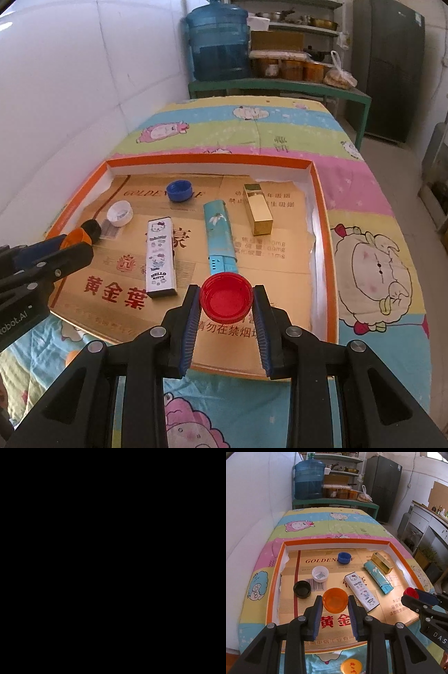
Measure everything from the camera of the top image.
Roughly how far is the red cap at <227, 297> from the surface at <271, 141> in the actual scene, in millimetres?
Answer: ~298 millimetres
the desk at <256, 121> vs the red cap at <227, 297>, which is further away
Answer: The desk
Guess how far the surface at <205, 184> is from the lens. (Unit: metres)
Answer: ~0.264 metres
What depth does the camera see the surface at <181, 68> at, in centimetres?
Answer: ~69.0 centimetres
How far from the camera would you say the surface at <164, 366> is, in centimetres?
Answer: ~6.2 centimetres
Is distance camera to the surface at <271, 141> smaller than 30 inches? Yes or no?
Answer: Yes
